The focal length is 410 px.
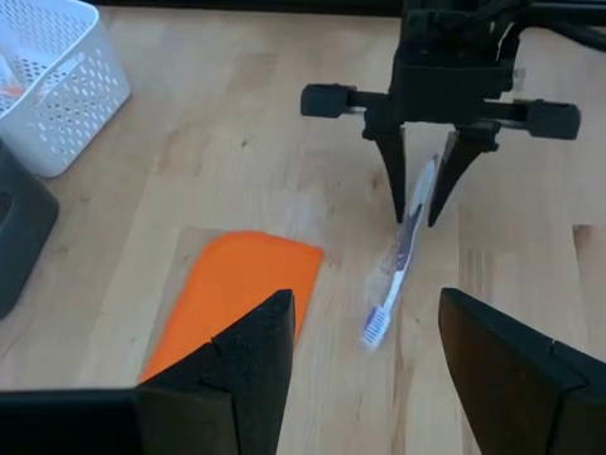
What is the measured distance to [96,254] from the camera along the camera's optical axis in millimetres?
356

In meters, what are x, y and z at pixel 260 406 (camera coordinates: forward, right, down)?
(0.074, -0.008, 0.032)

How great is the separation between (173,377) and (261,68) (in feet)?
1.376

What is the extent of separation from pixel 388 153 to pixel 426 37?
7.7 cm

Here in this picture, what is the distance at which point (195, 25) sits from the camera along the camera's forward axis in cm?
47.6

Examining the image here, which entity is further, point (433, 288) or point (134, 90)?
point (134, 90)

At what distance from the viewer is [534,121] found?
0.246 metres

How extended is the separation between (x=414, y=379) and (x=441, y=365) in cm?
2.2

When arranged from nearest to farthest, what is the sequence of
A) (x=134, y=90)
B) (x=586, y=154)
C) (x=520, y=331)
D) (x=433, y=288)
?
(x=520, y=331) < (x=433, y=288) < (x=586, y=154) < (x=134, y=90)

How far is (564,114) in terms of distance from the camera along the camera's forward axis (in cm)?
23.9

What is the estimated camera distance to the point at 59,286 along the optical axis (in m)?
0.345

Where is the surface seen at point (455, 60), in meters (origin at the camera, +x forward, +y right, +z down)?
(0.232, 0.088, -0.097)

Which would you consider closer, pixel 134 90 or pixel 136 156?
pixel 136 156

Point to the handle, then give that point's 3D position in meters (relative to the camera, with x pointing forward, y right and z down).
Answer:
(405, 247), at (0.329, 0.084, 0.016)

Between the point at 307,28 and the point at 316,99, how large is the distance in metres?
0.225

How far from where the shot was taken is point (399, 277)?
31.6cm

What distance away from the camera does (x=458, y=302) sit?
92 mm

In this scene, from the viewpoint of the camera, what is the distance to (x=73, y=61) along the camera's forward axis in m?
0.354
